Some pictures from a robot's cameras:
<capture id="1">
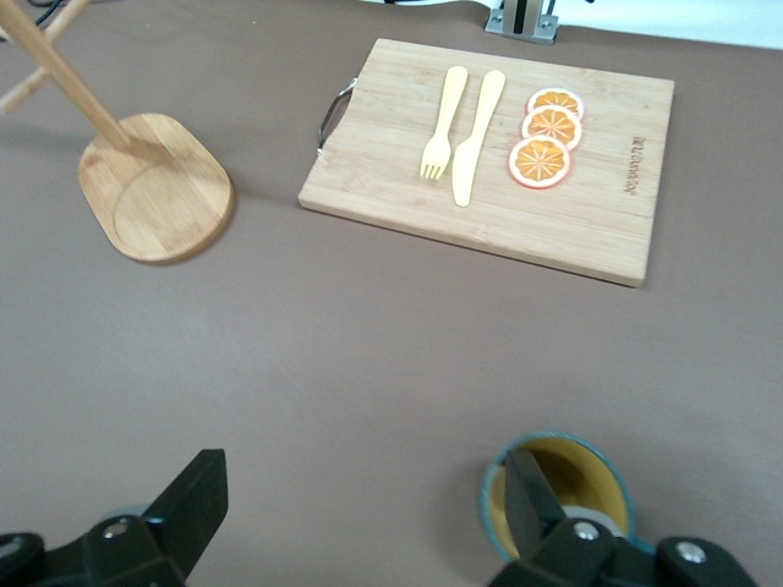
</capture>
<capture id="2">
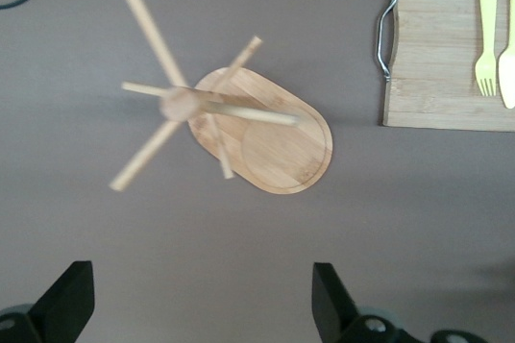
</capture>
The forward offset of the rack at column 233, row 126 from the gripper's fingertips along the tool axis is 37.4 cm.
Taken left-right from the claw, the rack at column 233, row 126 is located 2.1 cm right.
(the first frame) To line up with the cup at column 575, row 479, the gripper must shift right.
